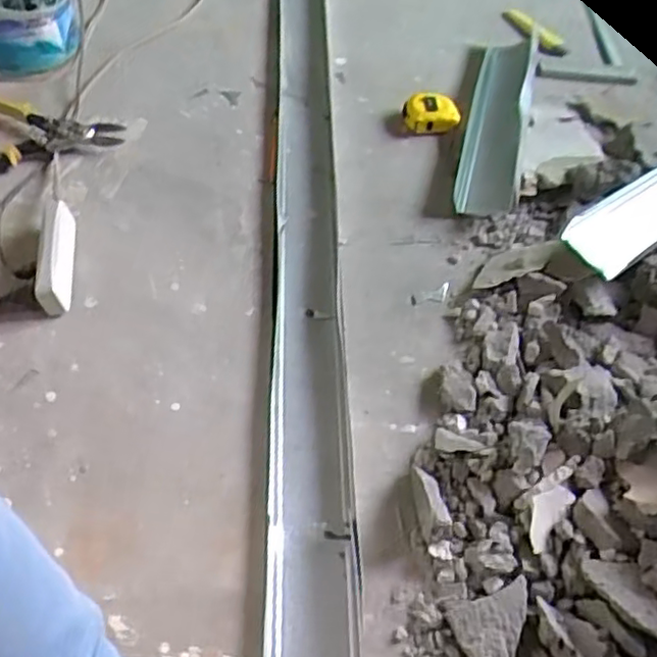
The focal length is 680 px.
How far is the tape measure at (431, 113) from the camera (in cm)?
101.6
